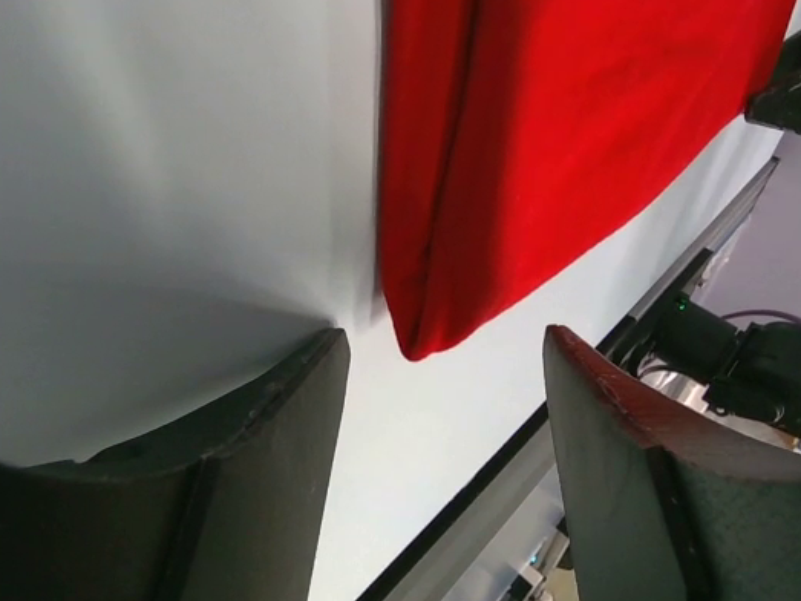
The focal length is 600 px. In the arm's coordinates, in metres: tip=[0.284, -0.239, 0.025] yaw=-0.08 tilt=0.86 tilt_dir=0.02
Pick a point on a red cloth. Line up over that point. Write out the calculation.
Red cloth: pixel (576, 39)
Where the gripper would land: (438, 331)
Error right in the picture ≈ 0.040 m
Error up in the picture ≈ 0.062 m
Picture right, in the arm's axes = (cos(yaw), sin(yaw)) = (cos(-0.08), sin(-0.08)) = (0.997, -0.080)
Picture up, in the arm's axes = (-sin(yaw), cos(yaw)) = (0.080, 0.997)
Move = error right × picture right + error up × picture up = 0.040 × (0.997, -0.080) + 0.062 × (0.080, 0.997) = (0.045, 0.059) m
Goal = tip + move = (0.284, -0.239) + (0.045, 0.059) = (0.329, -0.180) m
Distance to move = √(0.045² + 0.059²) = 0.074 m
Lined up before the move (within 0.02 m)? 0.074 ≥ 0.02, so no
